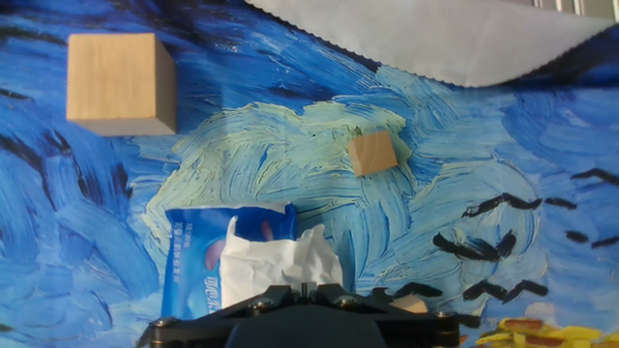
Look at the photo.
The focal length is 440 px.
Find the distance between the blue pack near [198, 261] and the camera. [millimeters] Roughly is fine. Leave out the unit. 293
Give me the depth of the surface at [443, 219]. [millimeters] Roughly is fine. Leave out the unit. 360
The surface at [375, 205] — depth, in millimeters? Roughly is fine. Leave out the unit. 357
Along the viewing direction, how far away is the napkin near [277, 269], in millimeters? Roughly is fine. Leave out the unit. 291
